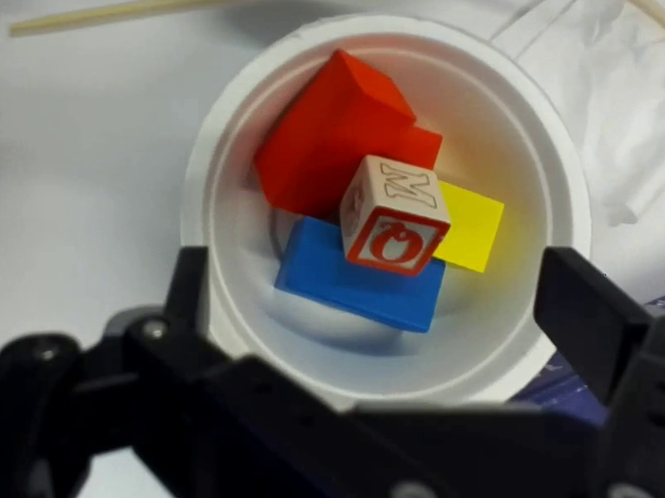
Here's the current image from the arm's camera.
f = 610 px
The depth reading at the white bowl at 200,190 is 21.4 cm.
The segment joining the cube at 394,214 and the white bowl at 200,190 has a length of 6.9 cm.
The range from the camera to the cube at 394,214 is 21.4 cm.
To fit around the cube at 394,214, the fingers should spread 4.4 cm.
